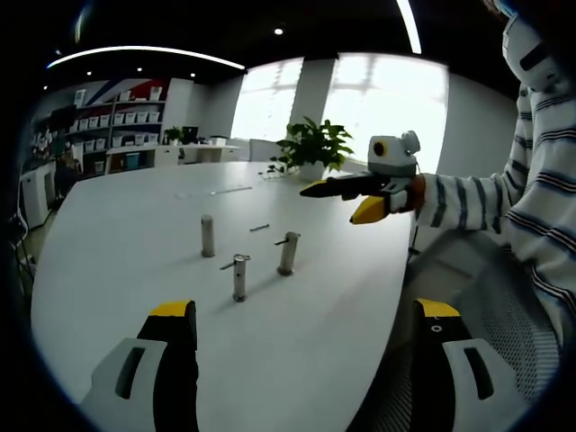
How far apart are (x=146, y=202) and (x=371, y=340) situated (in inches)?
23.30

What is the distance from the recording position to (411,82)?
179.4 cm

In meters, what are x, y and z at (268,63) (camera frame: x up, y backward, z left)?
(3.386, -3.037, 0.695)

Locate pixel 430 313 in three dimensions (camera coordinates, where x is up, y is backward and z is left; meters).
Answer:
(-0.050, -0.076, -0.070)

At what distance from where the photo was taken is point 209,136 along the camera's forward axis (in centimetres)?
467.3

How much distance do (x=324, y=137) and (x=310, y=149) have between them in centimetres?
11.2

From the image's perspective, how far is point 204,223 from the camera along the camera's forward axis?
0.26 meters

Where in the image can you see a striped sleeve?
(468,193)

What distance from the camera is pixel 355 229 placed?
0.52 metres

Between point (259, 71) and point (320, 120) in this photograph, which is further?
point (259, 71)

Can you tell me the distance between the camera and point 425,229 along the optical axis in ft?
7.06

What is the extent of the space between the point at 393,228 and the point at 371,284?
1.216ft

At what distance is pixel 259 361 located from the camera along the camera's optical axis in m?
0.15

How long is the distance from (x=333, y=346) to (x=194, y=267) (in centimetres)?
21.9

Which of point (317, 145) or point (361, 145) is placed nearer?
point (317, 145)

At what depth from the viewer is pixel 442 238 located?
12.29 inches

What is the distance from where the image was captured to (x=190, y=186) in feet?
1.94

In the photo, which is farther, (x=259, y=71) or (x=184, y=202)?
(x=259, y=71)
